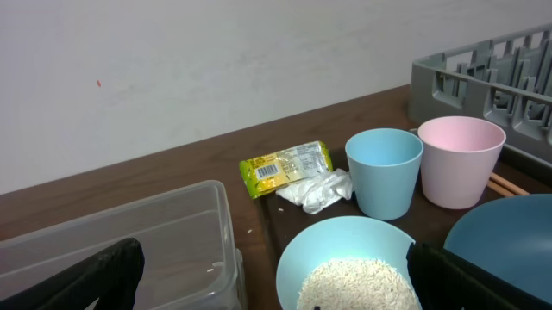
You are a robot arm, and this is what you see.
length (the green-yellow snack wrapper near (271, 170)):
12.6 cm
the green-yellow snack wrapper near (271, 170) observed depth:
37.9 cm
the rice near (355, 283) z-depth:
24.1 cm
